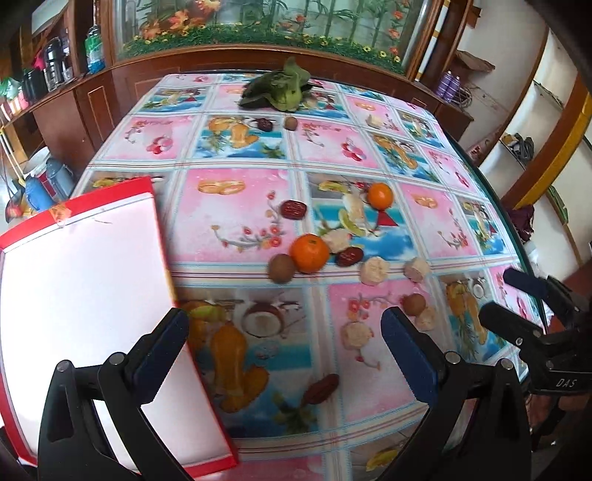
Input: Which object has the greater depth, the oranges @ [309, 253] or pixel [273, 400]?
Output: oranges @ [309, 253]
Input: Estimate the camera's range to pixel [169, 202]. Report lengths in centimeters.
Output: 22.2
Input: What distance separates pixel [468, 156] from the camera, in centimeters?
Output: 44.5
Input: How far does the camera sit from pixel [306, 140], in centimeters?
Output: 32.1
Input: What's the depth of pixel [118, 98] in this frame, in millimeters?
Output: 861
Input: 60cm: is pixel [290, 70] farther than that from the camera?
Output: no
